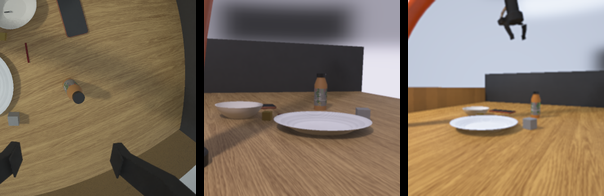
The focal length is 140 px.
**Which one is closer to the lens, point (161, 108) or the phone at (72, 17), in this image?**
The phone at (72, 17).

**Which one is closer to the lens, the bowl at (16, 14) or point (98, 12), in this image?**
The bowl at (16, 14).

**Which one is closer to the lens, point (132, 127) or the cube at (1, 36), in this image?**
The cube at (1, 36).

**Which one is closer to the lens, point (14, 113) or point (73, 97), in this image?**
Point (73, 97).

